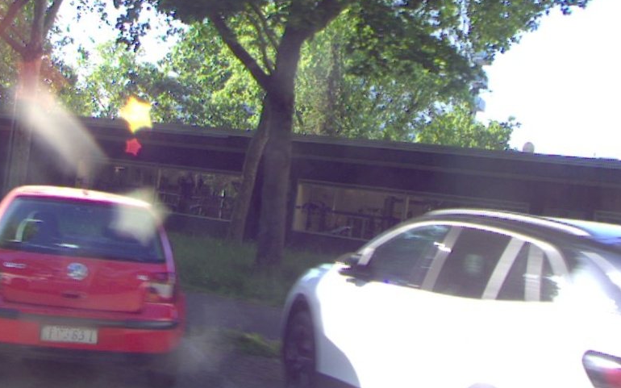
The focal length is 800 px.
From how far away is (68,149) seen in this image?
3149 cm

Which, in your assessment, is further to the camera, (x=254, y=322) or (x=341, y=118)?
(x=341, y=118)

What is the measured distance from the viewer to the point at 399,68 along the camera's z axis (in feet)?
47.5

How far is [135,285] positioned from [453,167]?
18.8m

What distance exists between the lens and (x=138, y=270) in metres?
5.57

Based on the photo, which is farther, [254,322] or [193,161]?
[193,161]

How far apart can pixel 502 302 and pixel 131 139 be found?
25.4 meters

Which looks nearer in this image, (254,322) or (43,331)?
(43,331)

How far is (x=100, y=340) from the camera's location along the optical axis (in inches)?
211

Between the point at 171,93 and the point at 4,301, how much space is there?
53624 mm

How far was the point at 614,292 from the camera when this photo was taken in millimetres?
3235

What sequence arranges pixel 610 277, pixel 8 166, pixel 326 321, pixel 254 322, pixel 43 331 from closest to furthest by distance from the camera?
1. pixel 610 277
2. pixel 43 331
3. pixel 326 321
4. pixel 254 322
5. pixel 8 166

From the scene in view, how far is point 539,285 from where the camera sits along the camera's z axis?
3676 millimetres

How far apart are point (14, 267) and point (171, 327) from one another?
118 cm

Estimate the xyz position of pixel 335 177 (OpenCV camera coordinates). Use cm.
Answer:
(75, -53, 2700)

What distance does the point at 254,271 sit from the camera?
14223 mm

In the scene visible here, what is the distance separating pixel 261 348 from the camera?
8.13 metres

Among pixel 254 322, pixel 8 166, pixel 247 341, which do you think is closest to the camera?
pixel 247 341

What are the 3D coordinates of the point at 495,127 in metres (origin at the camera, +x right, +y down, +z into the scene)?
(14.34, -5.04, 64.51)

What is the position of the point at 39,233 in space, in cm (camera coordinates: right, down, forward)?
(-205, 29, 582)

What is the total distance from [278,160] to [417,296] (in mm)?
9915

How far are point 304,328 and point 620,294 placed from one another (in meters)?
3.11

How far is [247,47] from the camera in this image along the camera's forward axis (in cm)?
1367
